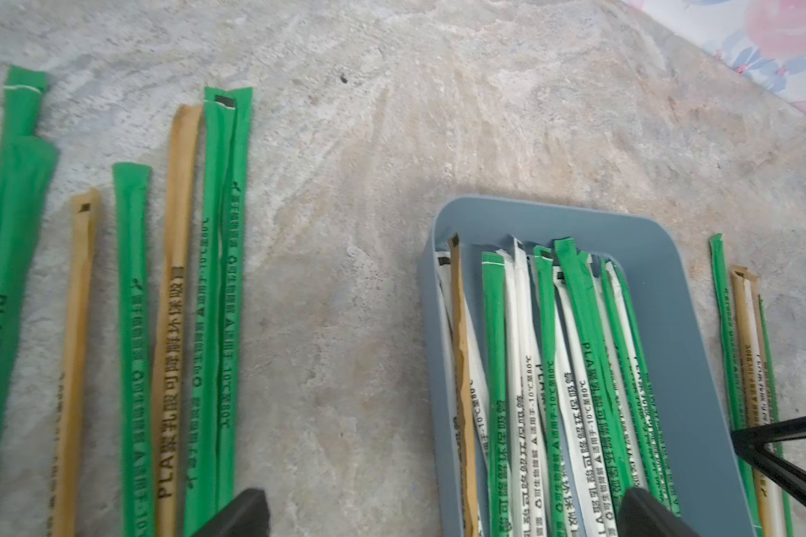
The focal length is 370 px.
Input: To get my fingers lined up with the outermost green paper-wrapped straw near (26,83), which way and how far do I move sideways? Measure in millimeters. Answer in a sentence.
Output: To be in line with the outermost green paper-wrapped straw near (26,83), the fingertips should slide 197 mm to the left.
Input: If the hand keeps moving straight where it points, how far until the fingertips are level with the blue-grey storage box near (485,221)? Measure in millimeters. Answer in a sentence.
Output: Along the tool axis, the blue-grey storage box near (485,221) sits beyond the tool tip by 187 mm.
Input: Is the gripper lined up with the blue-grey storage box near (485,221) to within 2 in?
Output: Yes
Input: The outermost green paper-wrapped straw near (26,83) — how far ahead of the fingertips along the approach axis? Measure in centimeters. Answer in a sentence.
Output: The along-axis distance from the fingertips to the outermost green paper-wrapped straw near (26,83) works out to 13.3 cm.
